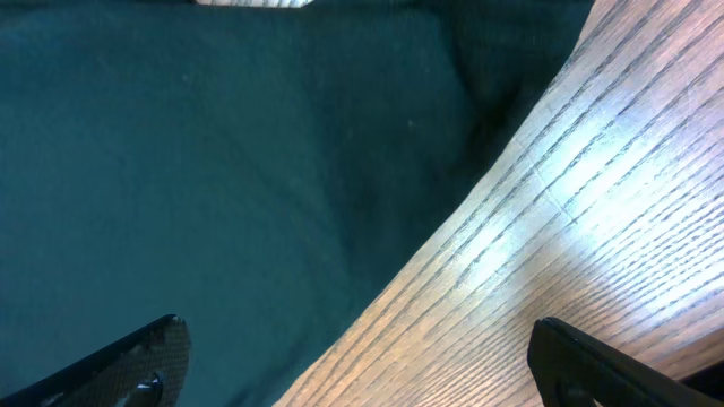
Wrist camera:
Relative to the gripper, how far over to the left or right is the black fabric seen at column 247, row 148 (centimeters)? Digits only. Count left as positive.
+5.6
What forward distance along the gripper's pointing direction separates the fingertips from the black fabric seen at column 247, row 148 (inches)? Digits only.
4.1
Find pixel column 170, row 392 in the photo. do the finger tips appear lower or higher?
higher
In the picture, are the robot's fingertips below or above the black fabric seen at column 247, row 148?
below
